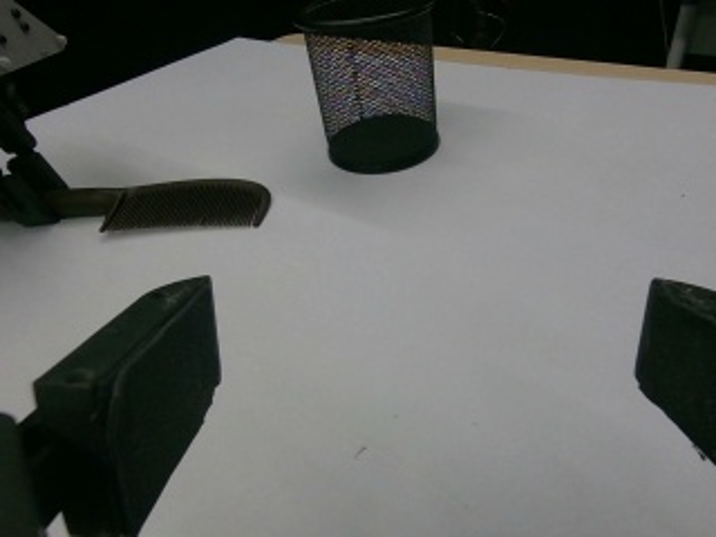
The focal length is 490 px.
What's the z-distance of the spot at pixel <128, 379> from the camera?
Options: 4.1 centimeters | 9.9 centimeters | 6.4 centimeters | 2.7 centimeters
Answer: 6.4 centimeters
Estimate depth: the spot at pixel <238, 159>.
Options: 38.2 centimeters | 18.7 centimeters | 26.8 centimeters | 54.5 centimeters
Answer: 38.2 centimeters
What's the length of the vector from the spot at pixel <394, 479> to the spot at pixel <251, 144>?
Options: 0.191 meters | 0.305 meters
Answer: 0.305 meters
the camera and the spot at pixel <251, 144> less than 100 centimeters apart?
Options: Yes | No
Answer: Yes
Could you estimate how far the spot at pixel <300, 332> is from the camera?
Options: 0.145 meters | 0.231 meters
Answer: 0.231 meters
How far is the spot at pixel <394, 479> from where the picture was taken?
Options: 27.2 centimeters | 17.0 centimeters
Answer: 17.0 centimeters
